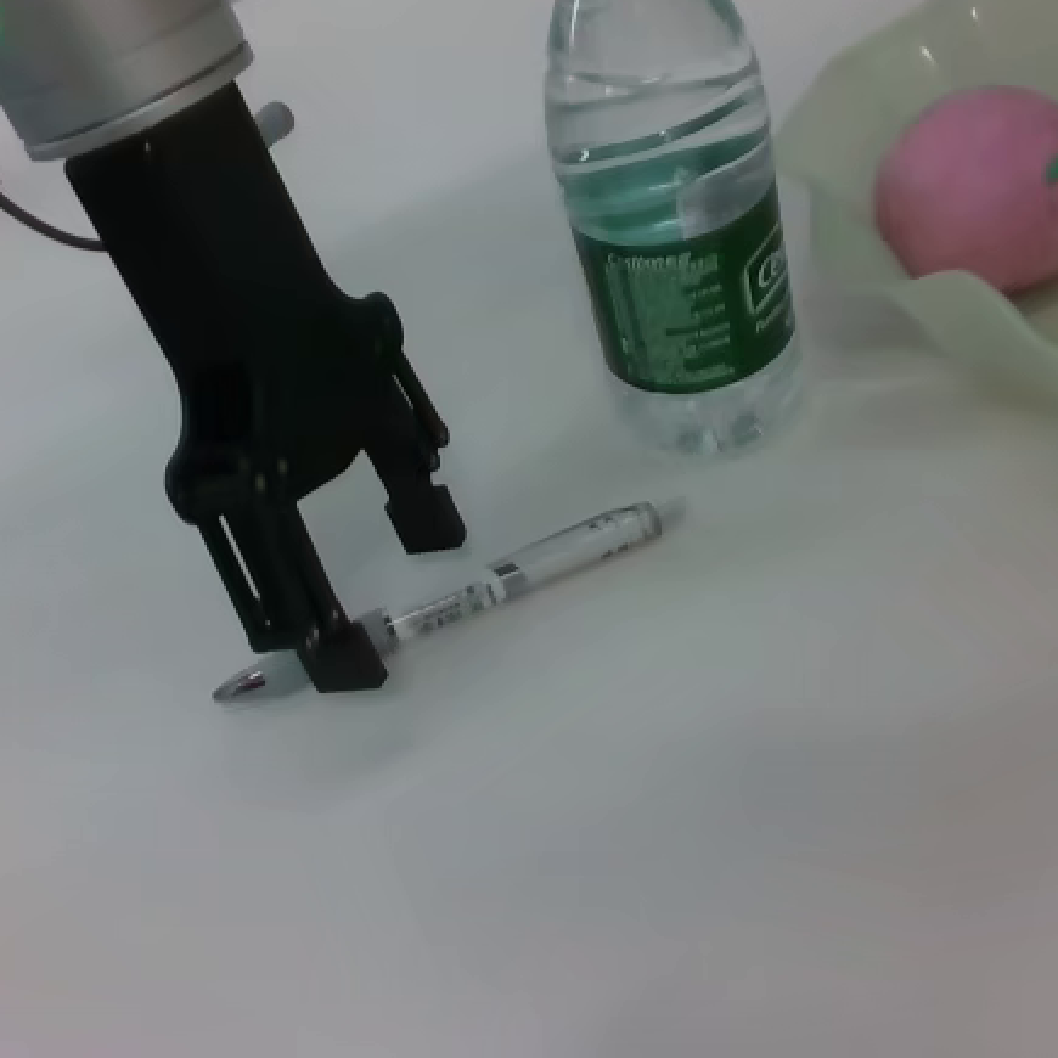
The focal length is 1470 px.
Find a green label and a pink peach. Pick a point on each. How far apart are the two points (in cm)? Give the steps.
Green label: pixel (691, 310), depth ≈ 41.6 cm
Pink peach: pixel (988, 190), depth ≈ 43.9 cm
Offset in the image plane ≈ 9.8 cm
Depth offset = 43.9 - 41.6 = 2.3 cm
Distance = √(offset in the image plane² + depth offset²) = √(9.8² + 2.3²) = 10.1 cm
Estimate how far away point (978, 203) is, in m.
0.440
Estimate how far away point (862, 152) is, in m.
0.485
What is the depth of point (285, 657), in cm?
43.2
